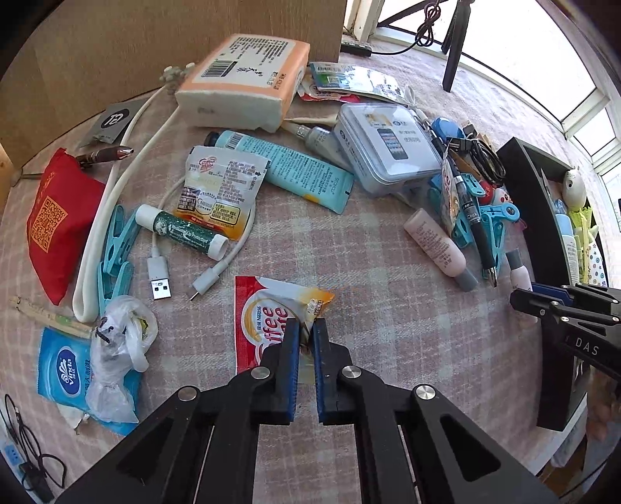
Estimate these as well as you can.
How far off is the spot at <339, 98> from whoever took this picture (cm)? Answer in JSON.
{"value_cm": 18.7}
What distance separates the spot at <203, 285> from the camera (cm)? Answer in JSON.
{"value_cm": 13.8}
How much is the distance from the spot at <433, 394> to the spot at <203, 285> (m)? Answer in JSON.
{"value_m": 0.134}
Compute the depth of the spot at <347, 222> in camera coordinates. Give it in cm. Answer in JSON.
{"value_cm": 16.4}
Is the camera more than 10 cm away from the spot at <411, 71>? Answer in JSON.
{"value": true}
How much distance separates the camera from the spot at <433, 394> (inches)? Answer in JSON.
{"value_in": 2.4}
